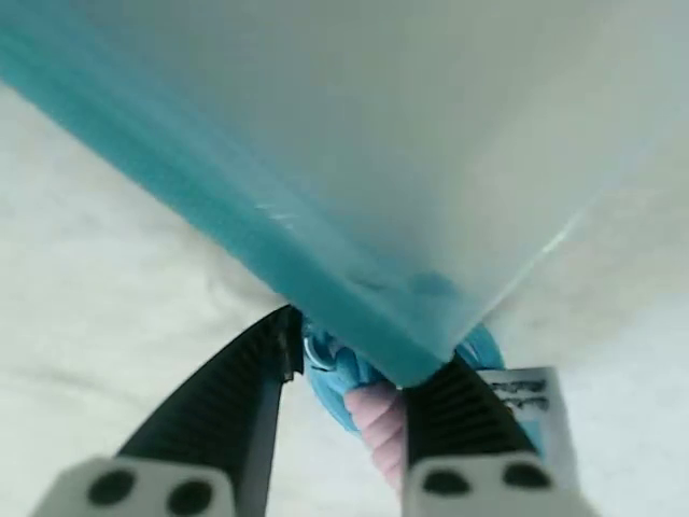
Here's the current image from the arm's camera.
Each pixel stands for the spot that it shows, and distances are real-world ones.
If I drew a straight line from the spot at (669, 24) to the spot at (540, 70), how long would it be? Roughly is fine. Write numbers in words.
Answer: twenty-nine millimetres
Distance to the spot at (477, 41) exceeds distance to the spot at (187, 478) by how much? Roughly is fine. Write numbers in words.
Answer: thirty-four millimetres
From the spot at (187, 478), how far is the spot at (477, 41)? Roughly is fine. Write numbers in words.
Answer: one hundred two millimetres
